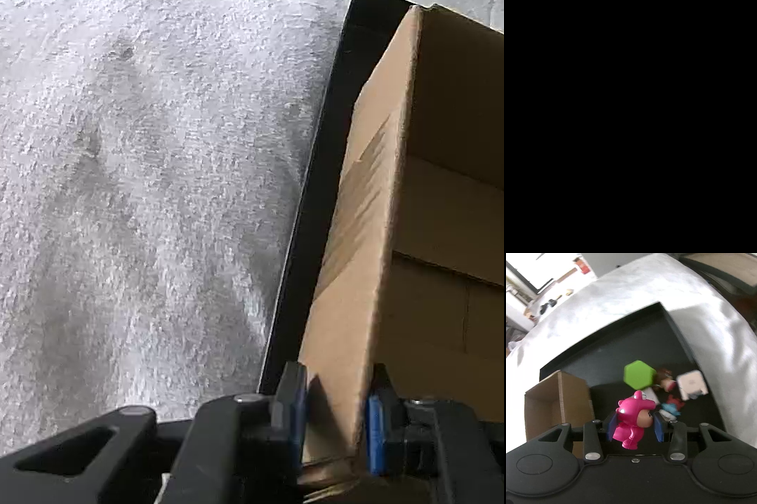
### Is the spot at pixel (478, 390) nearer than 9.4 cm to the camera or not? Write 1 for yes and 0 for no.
0

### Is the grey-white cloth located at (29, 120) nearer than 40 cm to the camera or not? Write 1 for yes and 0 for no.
1

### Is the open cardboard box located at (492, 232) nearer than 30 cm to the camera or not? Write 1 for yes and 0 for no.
1

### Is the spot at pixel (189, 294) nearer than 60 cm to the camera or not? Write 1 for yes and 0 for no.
1

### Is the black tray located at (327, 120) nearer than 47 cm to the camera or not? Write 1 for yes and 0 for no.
1

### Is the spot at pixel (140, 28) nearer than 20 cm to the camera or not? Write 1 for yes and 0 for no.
0

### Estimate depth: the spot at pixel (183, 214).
Estimated at 24.9 cm.

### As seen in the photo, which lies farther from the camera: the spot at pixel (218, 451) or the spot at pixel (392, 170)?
the spot at pixel (392, 170)

